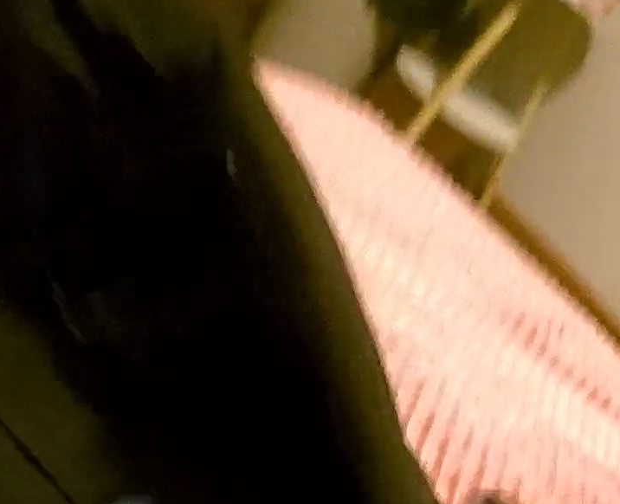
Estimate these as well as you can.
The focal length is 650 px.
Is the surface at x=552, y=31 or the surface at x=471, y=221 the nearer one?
the surface at x=471, y=221

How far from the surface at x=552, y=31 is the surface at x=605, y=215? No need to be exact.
around 21 inches

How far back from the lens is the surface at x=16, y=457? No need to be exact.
around 8 inches

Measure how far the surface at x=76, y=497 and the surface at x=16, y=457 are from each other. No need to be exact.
around 1 inch

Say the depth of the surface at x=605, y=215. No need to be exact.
around 67 inches

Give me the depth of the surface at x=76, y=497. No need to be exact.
around 8 inches

